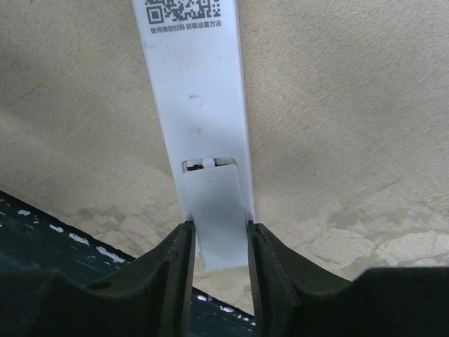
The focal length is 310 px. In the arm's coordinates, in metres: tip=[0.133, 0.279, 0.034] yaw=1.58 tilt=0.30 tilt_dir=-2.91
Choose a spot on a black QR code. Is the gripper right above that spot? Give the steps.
Black QR code: pixel (170, 6)
Spot straight below the gripper: (221, 224)
Error right in the picture ≈ -0.017 m
Error up in the picture ≈ 0.092 m
Picture right, in the arm's axes = (cos(yaw), sin(yaw)) = (cos(1.58), sin(1.58)) = (-0.009, 1.000)
Picture up, in the arm's axes = (-sin(yaw), cos(yaw)) = (-1.000, -0.009)
Move = error right × picture right + error up × picture up = -0.017 × (-0.009, 1.000) + 0.092 × (-1.000, -0.009) = (-0.092, -0.018) m
Goal = tip + move = (0.133, 0.279) + (-0.092, -0.018) = (0.041, 0.261) m
Length of the move = √((-0.092)² + (-0.018)²) = 0.094 m
Lined up (within 0.02 m)? 0.094 ≥ 0.02, so no
